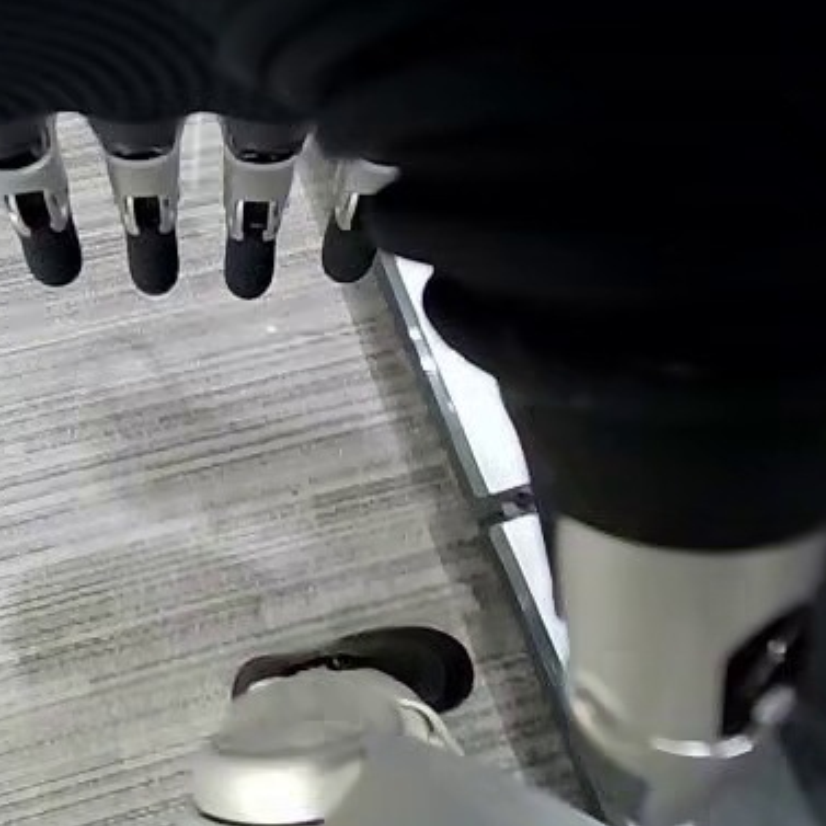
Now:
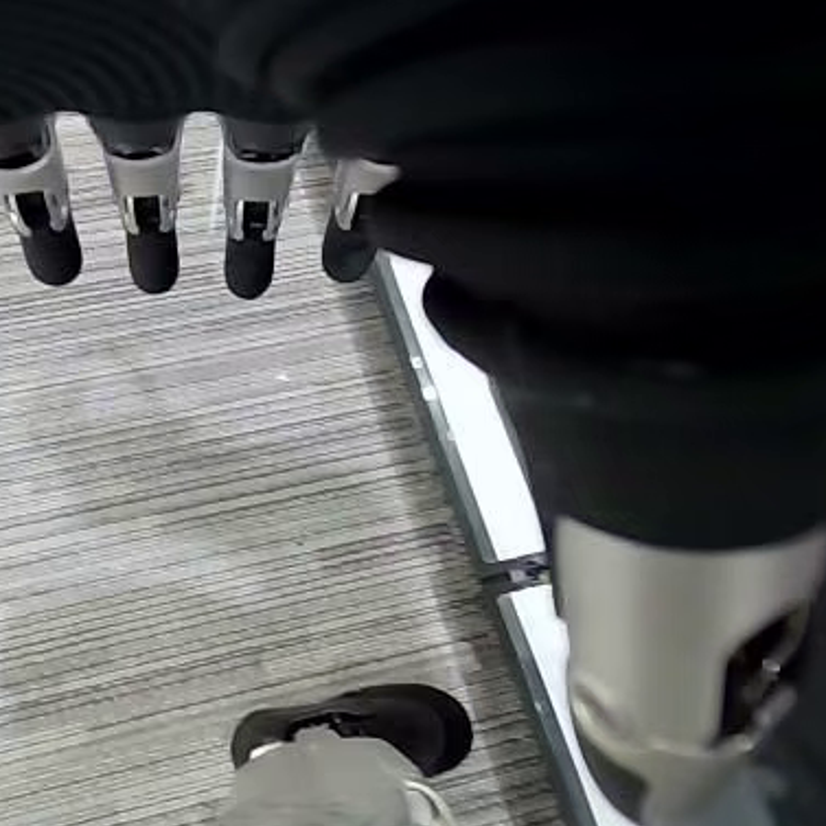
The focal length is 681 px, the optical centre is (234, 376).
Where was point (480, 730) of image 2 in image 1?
[482, 669]
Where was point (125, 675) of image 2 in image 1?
[125, 627]
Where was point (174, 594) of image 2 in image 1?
[170, 547]
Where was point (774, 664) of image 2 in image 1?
on the gripper
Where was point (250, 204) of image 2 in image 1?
on the gripper
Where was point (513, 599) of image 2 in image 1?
[505, 531]
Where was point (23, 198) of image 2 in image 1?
on the gripper
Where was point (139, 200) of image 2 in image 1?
on the gripper
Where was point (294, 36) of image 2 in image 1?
on the gripper
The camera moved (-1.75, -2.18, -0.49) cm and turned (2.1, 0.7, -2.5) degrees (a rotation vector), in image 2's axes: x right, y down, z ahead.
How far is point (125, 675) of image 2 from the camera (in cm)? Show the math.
In image 1: (125, 627)
Lens distortion: small
Without the rotation = (125, 627) rotated by (-2.1, -0.7, 2.5) degrees = (103, 651)
Shift in y = 651 − 675 = -24 px
Pixels from centre = 651 − 376 = 275 px
Depth = (focal length × move down − pixels from centre × move ahead) / shift = (681 × (-2.18) − 275 × (-0.49)) / (-24) = (-1484.58 − (-134.75)) / (-24) = -1349.83 / (-24) = 56.2 cm
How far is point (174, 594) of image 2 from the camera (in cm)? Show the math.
In image 1: (170, 547)
Lens distortion: small
Without the rotation = (170, 547) rotated by (-2.1, -0.7, 2.5) degrees = (153, 571)
Shift in y = 571 − 594 = -23 px
Pixels from centre = 571 − 376 = 195 px
Depth = (focal length × move down − pixels from centre × move ahead) / shift = (681 × (-2.18) − 195 × (-0.49)) / (-23) = (-1484.58 − (-95.55)) / (-23) = -1389.03 / (-23) = 60.4 cm
